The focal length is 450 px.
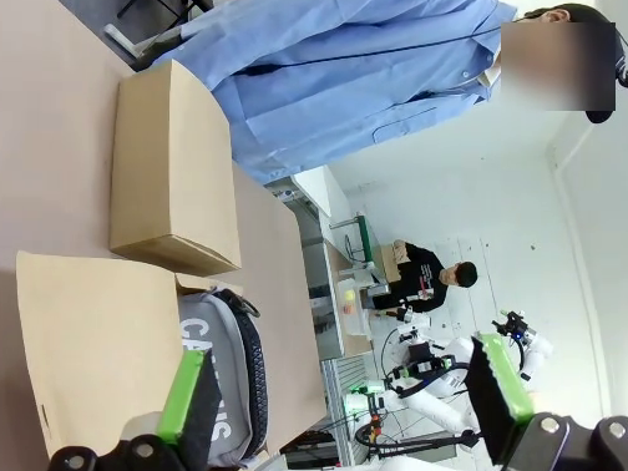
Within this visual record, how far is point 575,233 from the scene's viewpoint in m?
3.358

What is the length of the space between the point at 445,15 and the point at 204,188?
552 millimetres

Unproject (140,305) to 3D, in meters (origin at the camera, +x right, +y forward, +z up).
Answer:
(-0.154, 0.379, -0.062)

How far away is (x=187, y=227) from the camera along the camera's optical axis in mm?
490

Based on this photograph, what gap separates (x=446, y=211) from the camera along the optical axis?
3633 millimetres

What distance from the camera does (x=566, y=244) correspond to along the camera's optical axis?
3.383m

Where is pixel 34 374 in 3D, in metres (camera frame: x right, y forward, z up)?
(-0.183, 0.246, -0.090)

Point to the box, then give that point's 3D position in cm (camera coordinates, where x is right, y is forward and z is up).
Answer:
(96, 343), at (-16.8, 31.4, -8.3)

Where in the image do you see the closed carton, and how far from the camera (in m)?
[172, 167], 0.482 m

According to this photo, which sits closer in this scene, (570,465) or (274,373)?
(570,465)

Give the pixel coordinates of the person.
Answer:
(347, 45)

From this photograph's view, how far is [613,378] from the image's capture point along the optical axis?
2.771m

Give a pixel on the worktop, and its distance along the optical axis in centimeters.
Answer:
(11,106), 35.6 centimeters

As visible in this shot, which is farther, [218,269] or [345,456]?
[345,456]

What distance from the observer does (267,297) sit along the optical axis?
95.1 cm

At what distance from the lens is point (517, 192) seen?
3585mm

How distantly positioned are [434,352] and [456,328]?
7.914 ft

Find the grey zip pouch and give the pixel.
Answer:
(222,366)

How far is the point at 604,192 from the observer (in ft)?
9.058

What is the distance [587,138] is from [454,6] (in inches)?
111.84

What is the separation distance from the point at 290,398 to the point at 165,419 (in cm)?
89.9

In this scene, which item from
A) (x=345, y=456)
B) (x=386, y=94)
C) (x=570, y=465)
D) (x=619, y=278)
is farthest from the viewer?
(x=619, y=278)
